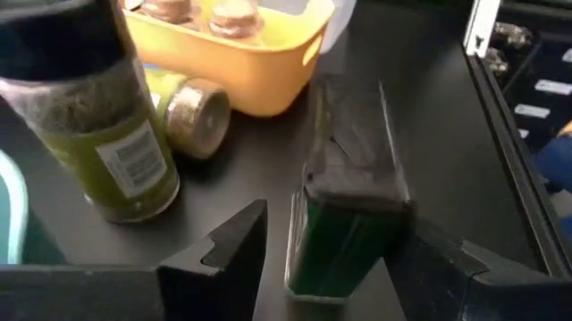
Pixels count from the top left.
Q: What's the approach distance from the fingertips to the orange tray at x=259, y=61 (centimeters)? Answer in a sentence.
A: In the pointing direction, the distance still to close between the jaws and the orange tray at x=259, y=61 is 8.3 centimeters.
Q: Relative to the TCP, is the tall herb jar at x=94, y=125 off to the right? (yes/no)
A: No
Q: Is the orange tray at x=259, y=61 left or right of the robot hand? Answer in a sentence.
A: Relative to the gripper, the orange tray at x=259, y=61 is on the left.
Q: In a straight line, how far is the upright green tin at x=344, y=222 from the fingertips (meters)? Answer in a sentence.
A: Distance from the claw tips to the upright green tin at x=344, y=222 is estimated at 0.031 meters.
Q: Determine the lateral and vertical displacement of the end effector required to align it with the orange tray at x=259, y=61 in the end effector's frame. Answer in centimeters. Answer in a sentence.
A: The alignment correction needed for the orange tray at x=259, y=61 in the end effector's frame is 2.7 centimeters to the left and 5.4 centimeters up.
